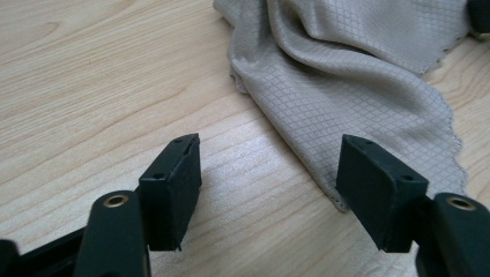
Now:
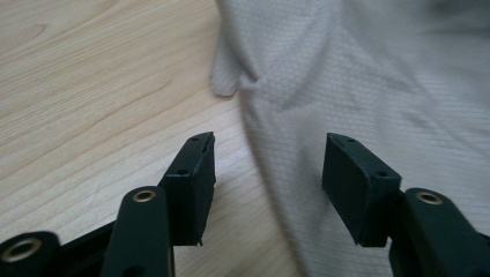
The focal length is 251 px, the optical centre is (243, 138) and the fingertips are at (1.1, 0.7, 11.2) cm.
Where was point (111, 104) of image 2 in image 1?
[121, 109]
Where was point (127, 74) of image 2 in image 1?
[140, 78]
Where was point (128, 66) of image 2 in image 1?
[142, 69]
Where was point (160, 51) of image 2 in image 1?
[175, 55]
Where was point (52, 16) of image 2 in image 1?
[66, 14]
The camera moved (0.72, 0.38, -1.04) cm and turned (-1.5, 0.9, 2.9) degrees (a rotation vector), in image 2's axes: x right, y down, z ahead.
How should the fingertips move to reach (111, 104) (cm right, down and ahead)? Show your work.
Match in image 1: (121, 109)
Lens distortion: small
Without the rotation = (121, 109) rotated by (1.5, -0.9, -2.9) degrees = (114, 108)
Shift in y = 108 - 104 = 4 px, too small to triangulate
Depth ≈ 13.5 cm
Right of the camera = (x - centre x) · depth / focal length = (111 - 243) · 13.5 / 251 = -7.1 cm
Down from the camera = (y - centre y) · depth / focal length = (104 - 138) · 13.5 / 251 = -1.8 cm
Offset = (right, down, depth) - fingertips = (-7.1, -1.8, 13.5) - (1.1, 0.7, 11.2) = (-8.2, -2.5, 2.3) cm
Is that point where the fingertips would close? no
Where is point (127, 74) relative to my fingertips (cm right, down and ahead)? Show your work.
Match in image 1: (140, 78)
Lens distortion: small
Without the rotation = (140, 78) rotated by (1.5, -0.9, -2.9) degrees = (132, 76)
Shift in x = 132 - 127 = 5 px, too small to triangulate
Depth ≈ 14.5 cm
Right of the camera = (x - centre x) · depth / focal length = (127 - 243) · 14.5 / 251 = -6.7 cm
Down from the camera = (y - centre y) · depth / focal length = (74 - 138) · 14.5 / 251 = -3.7 cm
Offset = (right, down, depth) - fingertips = (-6.7, -3.7, 14.5) - (1.1, 0.7, 11.2) = (-7.8, -4.4, 3.3) cm
Is that point where the fingertips would close? no
